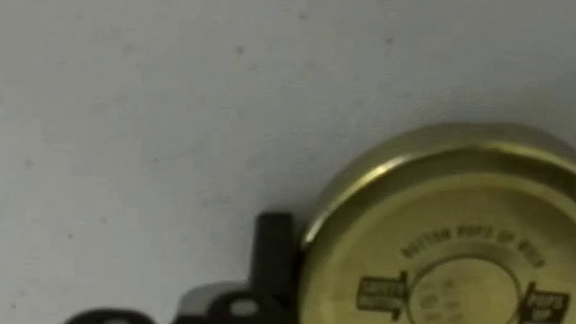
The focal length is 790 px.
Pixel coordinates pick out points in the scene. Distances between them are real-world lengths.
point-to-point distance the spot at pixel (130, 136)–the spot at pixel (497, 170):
7.0 cm
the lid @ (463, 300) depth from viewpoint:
14.9 cm
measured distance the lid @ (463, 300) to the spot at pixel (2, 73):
9.8 cm
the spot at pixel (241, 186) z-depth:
15.9 cm
